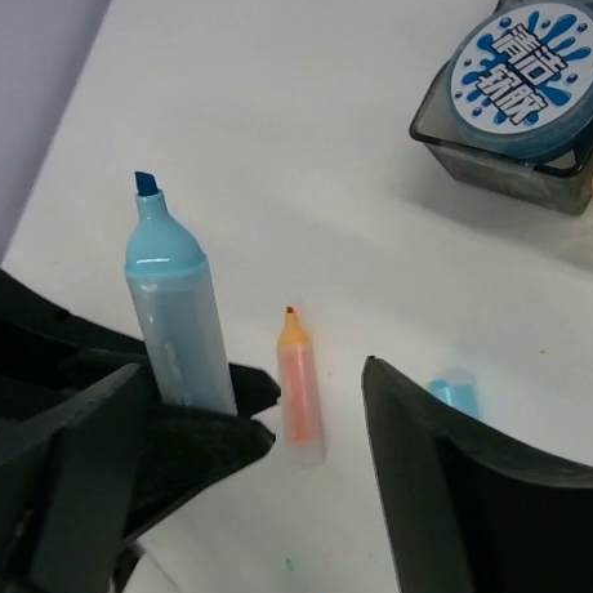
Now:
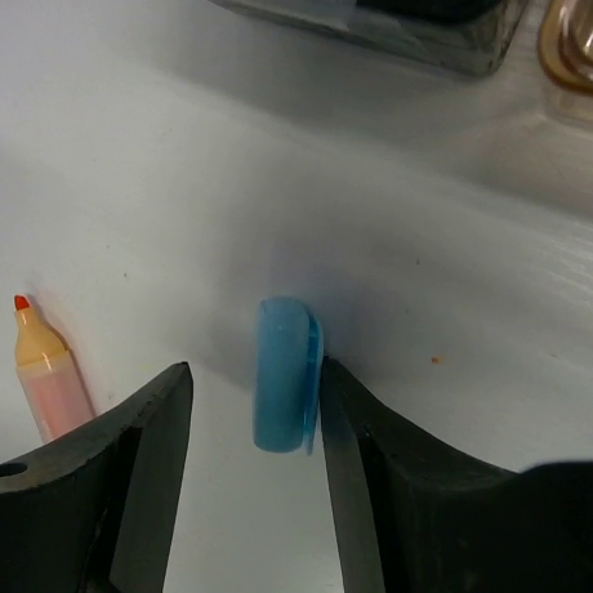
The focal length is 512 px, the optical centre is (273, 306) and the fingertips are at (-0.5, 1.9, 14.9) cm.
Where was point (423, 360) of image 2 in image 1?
[536, 352]
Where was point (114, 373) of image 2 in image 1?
[334, 361]
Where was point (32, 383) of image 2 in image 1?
[286, 356]
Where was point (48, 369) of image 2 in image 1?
[298, 348]
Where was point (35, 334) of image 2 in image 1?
[294, 328]
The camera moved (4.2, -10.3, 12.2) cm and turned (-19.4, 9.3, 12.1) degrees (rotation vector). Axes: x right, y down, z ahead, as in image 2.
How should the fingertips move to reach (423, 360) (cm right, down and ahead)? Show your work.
Same point in image 1: (536, 352)
Lens distortion: small
Corrected for the turn = (536, 352) rotated by (19.4, -9.3, -12.1) degrees = (433, 132)
Parallax in y = 132 - 360 = -228 px
Pixels from centre = 132 - 306 = -174 px
Depth = (focal length * move down - pixels from centre * move ahead) / parallax = (512 * (-10.3) - (-174) * 12.2) / (-228) = (-5273.6 - (-2122.8)) / (-228) = -3150.8 / (-228) = 13.8 cm
Right of the camera = (x - centre x) * depth / focal length = (423 - 273) * 13.8 / 512 = 4.0 cm
Down from the camera = (y - centre y) * depth / focal length = (360 - 306) * 13.8 / 512 = 1.5 cm
Offset = (right, down, depth) - fingertips = (4.0, 1.5, 13.8) - (-0.5, 1.9, 14.9) = (4.5, -0.4, -1.1) cm
If I closed now, would that point be between the fingertips? maybe
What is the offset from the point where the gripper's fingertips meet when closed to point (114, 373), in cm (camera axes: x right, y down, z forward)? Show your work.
Same point in image 1: (334, 361)
Lens distortion: small
Corrected for the turn = (334, 361) rotated by (19.4, -9.3, -12.1) degrees = (243, 181)
Parallax in y = 181 - 373 = -192 px
Pixels from centre = 181 - 306 = -125 px
Depth = (focal length * move down - pixels from centre * move ahead) / parallax = (512 * (-10.3) - (-125) * 12.2) / (-192) = (-5273.6 - (-1525)) / (-192) = -3748.6 / (-192) = 19.5 cm
Right of the camera = (x - centre x) * depth / focal length = (114 - 273) * 19.5 / 512 = -6.1 cm
Down from the camera = (y - centre y) * depth / focal length = (373 - 306) * 19.5 / 512 = 2.6 cm
Offset = (right, down, depth) - fingertips = (-6.1, 2.6, 19.5) - (-0.5, 1.9, 14.9) = (-5.6, 0.7, 4.6) cm
If I closed now, would that point be between the fingertips? no
